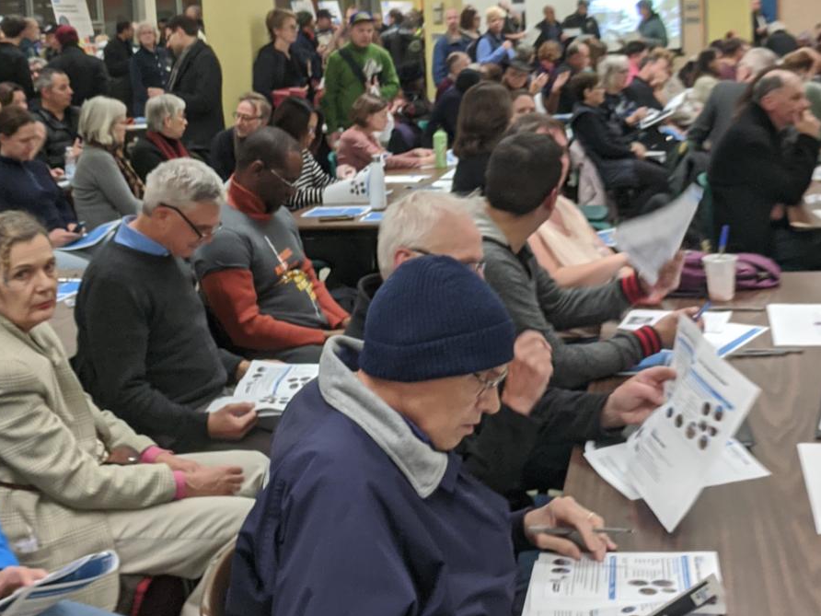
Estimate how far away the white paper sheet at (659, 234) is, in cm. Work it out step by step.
Opposite edges: (696, 182), (634, 269)
True span ≈ 26.6 cm
Span in pixels = √((696 − 634)² + (269 − 182)²) = 107 px
Focal length ≈ 1170 px
Distance = focal length × true span / span in pixels = 1170 × 26.6 / 107 = 290.9 cm
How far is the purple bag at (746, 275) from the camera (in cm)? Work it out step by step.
Opposite edges: (681, 273), (780, 280)
True span ≈ 29.4 cm
Span in pixels = √((780 − 681)² + (280 − 273)²) = 99 px
Distance = focal length × true span / span in pixels = 1170 × 29.4 / 99 = 347.5 cm
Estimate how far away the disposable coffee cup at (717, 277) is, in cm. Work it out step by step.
Opposite edges: (719, 253), (719, 303)
True span ≈ 14.2 cm
Span in pixels = 303 − 253 = 50 px
Distance = focal length × true span / span in pixels = 1170 × 14.2 / 50 = 332.3 cm
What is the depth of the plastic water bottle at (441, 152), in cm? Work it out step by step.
Opposite edges: (439, 130), (442, 169)
True span ≈ 23.1 cm
Span in pixels = √((442 − 439)² + (169 − 130)²) = 39 px
Distance = focal length × true span / span in pixels = 1170 × 23.1 / 39 = 693.0 cm
